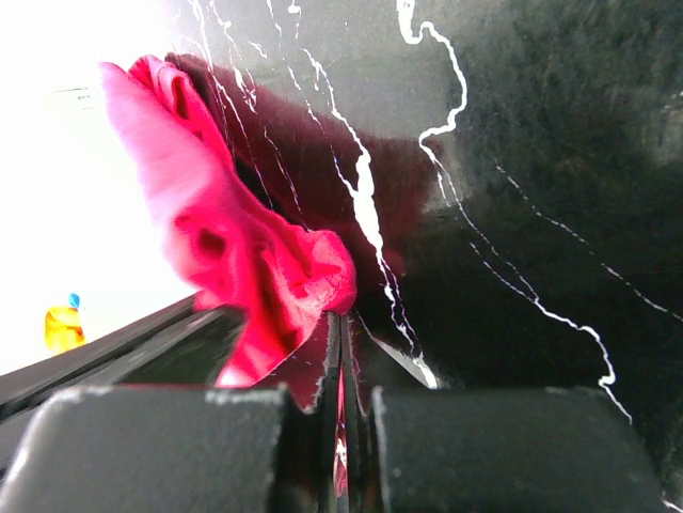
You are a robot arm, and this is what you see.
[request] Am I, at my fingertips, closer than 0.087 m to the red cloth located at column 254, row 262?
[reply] yep
